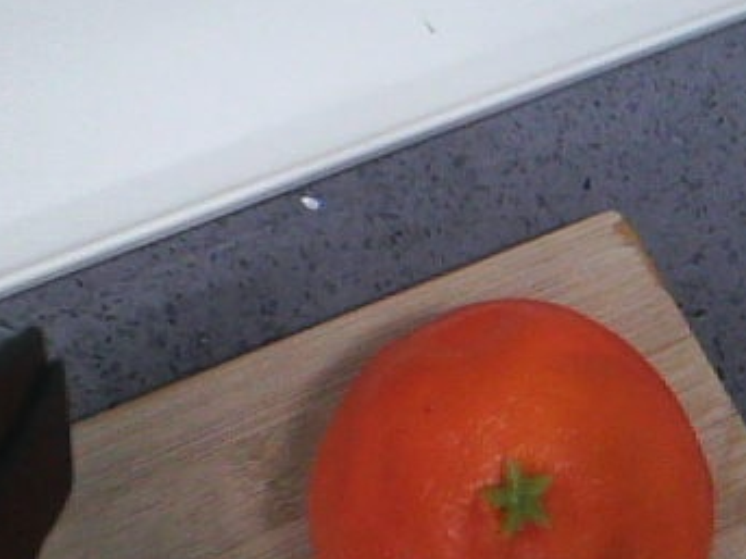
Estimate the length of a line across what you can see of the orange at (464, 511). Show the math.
Physical span ≈ 7.0 cm
Opposite edges: (309, 511), (712, 511)
Span in the image = 712 - 309 = 403 px
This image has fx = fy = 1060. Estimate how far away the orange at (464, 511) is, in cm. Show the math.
Depth = focal length * physical span / span in the image = 1060 * 7.0 / 403 = 18.4 cm
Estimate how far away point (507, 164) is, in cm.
27.3
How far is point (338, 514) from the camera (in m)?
0.18
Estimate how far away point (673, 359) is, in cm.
23.7
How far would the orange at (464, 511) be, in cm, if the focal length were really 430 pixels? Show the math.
Depth = focal length * physical span / span in the image = 430 * 7.0 / 403 = 7.5 cm
